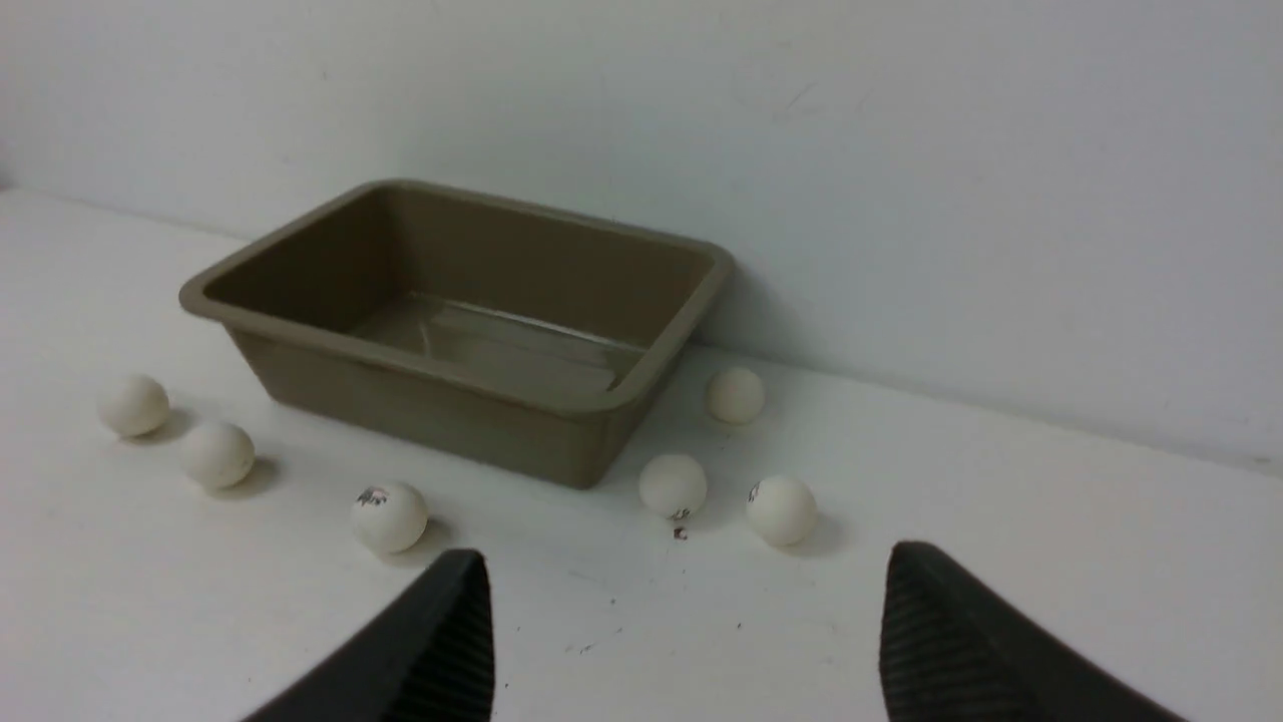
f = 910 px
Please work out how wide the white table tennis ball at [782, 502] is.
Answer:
Roughly 1.5 in
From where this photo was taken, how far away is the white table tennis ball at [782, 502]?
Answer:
Roughly 20.0 in
